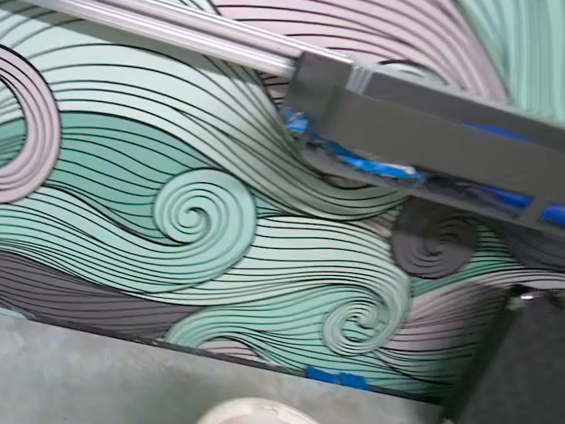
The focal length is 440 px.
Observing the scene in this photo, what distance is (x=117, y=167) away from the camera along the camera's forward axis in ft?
1.660

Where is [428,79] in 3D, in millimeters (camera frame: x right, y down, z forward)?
(140, -124, 547)

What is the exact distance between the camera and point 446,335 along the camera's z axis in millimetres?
723

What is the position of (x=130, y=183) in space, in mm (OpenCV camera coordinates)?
(-183, -33, 519)

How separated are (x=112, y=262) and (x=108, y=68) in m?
0.226

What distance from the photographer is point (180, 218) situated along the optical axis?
0.552m

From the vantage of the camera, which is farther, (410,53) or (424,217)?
(424,217)

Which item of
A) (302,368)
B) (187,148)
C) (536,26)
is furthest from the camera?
(302,368)

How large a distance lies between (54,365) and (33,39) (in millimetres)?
356

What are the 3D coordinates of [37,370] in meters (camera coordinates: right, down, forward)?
(-0.300, 0.182, 0.479)

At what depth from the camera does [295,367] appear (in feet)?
2.279

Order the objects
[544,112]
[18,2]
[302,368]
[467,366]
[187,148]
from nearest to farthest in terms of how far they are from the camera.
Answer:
[18,2], [187,148], [544,112], [467,366], [302,368]

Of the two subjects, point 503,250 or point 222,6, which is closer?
point 222,6

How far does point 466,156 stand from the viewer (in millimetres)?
411

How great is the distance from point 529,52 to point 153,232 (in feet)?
1.422

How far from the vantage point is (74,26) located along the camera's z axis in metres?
0.440

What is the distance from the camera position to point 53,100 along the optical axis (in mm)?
459

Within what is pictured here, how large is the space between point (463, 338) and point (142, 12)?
1.989ft

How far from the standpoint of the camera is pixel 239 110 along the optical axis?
1.688 ft

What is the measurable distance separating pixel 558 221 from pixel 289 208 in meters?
0.252

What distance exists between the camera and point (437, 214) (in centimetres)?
63.0

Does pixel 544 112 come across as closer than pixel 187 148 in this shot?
No

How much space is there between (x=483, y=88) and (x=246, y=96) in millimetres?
251
